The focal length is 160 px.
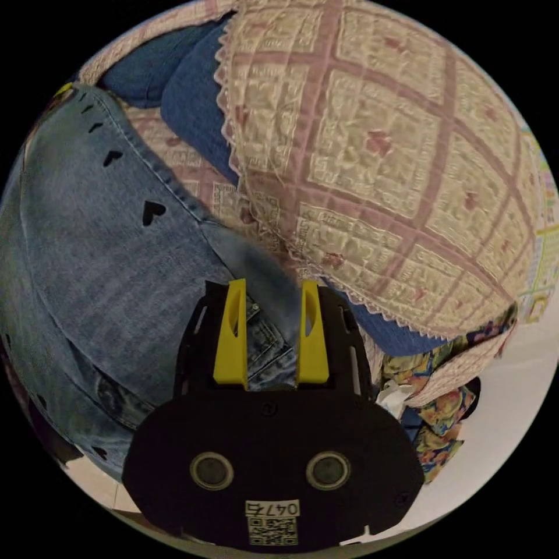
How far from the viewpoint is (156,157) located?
0.252m
